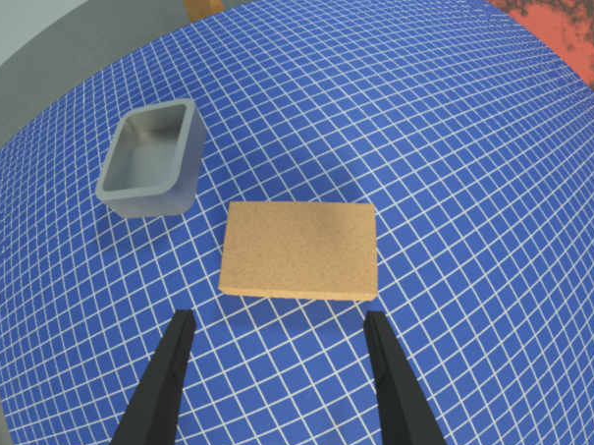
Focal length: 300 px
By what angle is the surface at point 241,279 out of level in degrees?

approximately 0°

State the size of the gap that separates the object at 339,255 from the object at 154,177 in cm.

approximately 4.0 cm

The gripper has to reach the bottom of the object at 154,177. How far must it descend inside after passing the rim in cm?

approximately 2.7 cm

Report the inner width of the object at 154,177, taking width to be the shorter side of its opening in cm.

approximately 6.4 cm

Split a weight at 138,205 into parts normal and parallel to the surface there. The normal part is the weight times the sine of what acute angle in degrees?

approximately 0°

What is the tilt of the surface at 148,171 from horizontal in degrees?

approximately 0°

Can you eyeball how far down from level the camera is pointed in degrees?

approximately 66°

